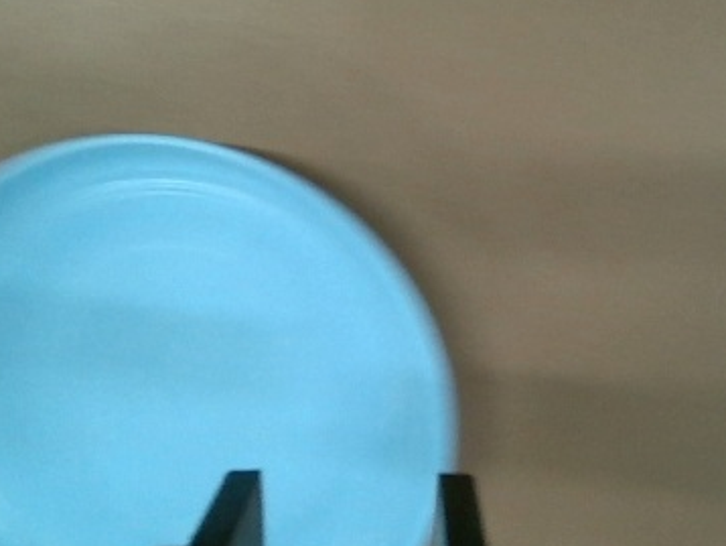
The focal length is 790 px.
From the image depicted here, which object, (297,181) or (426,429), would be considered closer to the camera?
(297,181)

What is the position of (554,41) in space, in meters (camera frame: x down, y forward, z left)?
(-0.076, 0.251, -0.063)

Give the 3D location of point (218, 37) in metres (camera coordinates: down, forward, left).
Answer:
(-0.079, 0.262, 0.048)

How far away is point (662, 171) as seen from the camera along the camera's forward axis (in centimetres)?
25.7

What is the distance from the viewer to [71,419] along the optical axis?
29.2 centimetres

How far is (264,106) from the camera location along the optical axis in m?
0.266

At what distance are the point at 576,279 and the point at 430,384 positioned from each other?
6.2cm

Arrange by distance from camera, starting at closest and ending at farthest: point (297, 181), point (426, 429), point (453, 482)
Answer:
point (453, 482) < point (297, 181) < point (426, 429)

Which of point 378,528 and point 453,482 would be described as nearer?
point 453,482

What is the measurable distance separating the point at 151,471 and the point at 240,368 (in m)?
0.053

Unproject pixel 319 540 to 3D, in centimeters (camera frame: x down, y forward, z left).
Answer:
(9.8, 29.4, 1.6)

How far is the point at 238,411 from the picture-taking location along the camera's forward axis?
11.28 inches

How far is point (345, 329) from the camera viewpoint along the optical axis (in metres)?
0.274

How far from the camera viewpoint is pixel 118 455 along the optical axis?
0.295m

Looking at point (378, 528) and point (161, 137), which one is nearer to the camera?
point (161, 137)

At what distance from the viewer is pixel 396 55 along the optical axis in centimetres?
25.7

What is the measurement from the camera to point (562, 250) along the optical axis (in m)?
0.267

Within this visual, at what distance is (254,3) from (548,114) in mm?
104

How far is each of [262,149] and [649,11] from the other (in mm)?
136

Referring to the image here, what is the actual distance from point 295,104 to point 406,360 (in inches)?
3.74

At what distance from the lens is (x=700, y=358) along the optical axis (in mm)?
271

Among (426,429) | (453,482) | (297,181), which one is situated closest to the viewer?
(453,482)

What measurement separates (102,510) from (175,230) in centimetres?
11.1
